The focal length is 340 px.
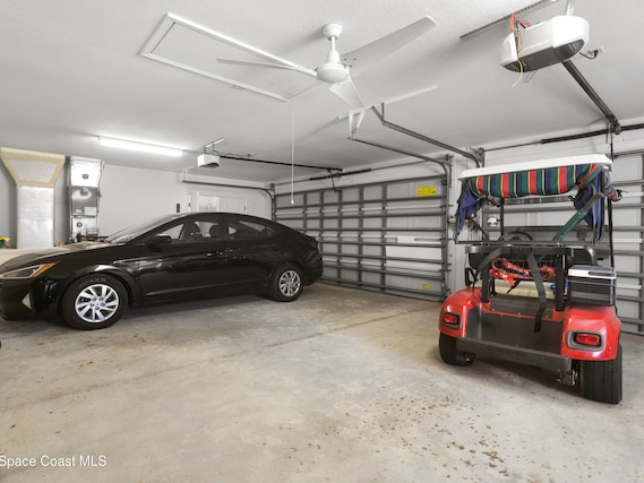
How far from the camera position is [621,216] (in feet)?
13.7

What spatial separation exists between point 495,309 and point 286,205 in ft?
21.0

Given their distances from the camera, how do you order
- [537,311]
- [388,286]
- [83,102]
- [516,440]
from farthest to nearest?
1. [388,286]
2. [83,102]
3. [537,311]
4. [516,440]

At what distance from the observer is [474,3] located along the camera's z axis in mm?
2058

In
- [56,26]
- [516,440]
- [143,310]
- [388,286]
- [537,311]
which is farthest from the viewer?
[388,286]

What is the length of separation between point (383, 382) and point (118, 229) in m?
6.38

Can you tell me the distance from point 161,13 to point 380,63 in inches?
64.5

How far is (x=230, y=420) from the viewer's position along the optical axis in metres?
1.97

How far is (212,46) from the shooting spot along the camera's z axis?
2.51 meters

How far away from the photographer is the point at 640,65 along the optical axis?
9.22 ft

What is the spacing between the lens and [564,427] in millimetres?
1982

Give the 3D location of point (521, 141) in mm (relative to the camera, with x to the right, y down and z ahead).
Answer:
(2803, -1404, 4889)

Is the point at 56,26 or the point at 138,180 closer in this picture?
the point at 56,26

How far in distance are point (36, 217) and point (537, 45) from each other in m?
6.88

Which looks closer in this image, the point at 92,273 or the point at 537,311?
the point at 537,311

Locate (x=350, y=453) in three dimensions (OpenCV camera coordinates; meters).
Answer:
(0.14, 1.05, 1.70)

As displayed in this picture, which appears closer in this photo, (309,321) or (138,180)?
(309,321)

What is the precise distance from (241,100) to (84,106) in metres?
1.78

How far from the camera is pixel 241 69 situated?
2.86 meters

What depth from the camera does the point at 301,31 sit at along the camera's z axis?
233cm

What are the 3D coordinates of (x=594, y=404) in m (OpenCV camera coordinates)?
(1.76, 1.06, 2.26)

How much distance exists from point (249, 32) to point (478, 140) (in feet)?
12.8

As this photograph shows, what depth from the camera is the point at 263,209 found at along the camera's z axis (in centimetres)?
904
